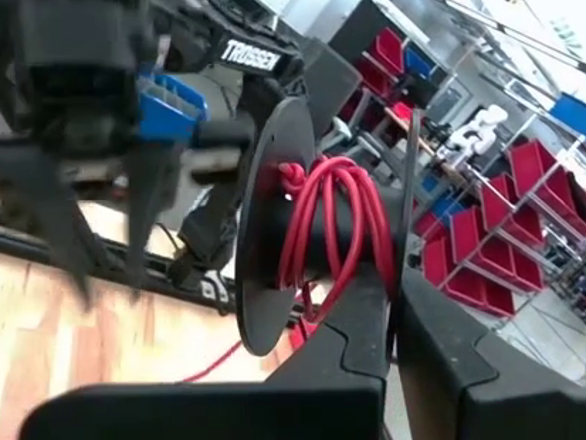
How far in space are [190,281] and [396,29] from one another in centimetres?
483.5

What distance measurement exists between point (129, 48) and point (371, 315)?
206mm

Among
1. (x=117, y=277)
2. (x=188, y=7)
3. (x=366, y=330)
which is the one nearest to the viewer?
(x=366, y=330)

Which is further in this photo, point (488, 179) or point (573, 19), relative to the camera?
point (573, 19)

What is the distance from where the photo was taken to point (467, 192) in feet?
11.316

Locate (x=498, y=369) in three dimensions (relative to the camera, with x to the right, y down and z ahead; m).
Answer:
(0.027, 0.020, 0.058)

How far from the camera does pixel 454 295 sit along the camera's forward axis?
3333 mm

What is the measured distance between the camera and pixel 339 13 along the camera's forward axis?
4.952 m

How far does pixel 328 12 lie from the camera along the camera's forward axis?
4.935 m

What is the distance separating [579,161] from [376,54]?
2.436m

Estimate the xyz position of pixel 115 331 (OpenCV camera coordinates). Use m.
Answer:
(-0.241, 0.153, 0.665)

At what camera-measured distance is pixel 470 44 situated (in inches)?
206.24

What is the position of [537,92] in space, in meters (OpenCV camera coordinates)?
(2.615, -1.363, 4.592)

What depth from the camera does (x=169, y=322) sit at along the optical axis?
2.424 feet

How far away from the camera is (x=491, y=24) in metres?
4.939

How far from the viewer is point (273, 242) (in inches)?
5.01

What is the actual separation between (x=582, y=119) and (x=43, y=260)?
3285 millimetres

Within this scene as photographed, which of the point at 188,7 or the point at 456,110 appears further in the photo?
the point at 456,110

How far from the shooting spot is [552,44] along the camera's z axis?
4.406 meters

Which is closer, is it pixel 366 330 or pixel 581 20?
pixel 366 330

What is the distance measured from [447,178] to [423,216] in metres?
0.367

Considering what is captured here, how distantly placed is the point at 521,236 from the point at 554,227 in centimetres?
34.7

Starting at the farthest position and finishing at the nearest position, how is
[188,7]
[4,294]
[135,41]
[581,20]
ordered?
[581,20] → [4,294] → [188,7] → [135,41]
